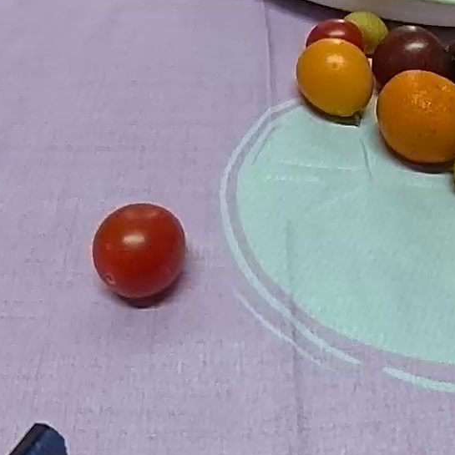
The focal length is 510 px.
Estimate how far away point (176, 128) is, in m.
0.219
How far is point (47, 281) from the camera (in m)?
0.165
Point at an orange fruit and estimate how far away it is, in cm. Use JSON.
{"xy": [427, 114], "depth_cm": 19.6}
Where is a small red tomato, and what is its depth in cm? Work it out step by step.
Position in the image: (139, 246)
Edges: (138, 203), (138, 298)
Size in the image = 298 − 203 = 95 px
Real size ≈ 2.9 cm
Distance = focal length × real size ÷ size in the image = 510 × 2.9 ÷ 95 = 15.6 cm
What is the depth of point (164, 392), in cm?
14.5
